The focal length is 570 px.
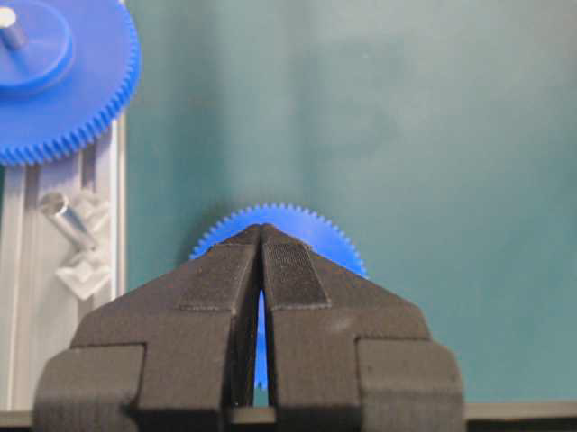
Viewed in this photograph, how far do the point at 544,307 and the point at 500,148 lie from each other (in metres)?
0.104

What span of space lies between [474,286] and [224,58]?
21.8 cm

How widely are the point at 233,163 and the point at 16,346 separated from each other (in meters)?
0.160

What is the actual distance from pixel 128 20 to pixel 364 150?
0.536ft

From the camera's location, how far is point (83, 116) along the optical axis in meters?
0.309

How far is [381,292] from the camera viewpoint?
0.105 m

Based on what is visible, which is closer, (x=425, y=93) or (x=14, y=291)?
(x=14, y=291)

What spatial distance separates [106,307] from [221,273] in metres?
0.026

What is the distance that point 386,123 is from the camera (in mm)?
373

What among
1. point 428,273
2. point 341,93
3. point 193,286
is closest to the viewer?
point 193,286

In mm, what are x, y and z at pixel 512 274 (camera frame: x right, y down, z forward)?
(139, 37, 338)

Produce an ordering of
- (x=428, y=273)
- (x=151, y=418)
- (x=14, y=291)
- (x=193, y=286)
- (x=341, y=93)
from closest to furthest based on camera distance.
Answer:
(x=151, y=418)
(x=193, y=286)
(x=14, y=291)
(x=428, y=273)
(x=341, y=93)

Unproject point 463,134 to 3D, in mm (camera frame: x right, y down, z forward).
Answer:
(121, -50, 372)

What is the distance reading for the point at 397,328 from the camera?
90 mm

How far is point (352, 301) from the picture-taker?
0.329 ft

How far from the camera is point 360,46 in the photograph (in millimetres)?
395

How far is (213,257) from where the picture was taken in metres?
0.131

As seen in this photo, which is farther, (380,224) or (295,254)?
(380,224)

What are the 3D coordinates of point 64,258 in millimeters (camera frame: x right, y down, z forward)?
(-115, 25, 308)

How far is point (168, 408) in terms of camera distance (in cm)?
7.8

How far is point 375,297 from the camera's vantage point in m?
0.102

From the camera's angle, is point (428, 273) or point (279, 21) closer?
point (428, 273)

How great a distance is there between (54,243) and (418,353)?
0.269m
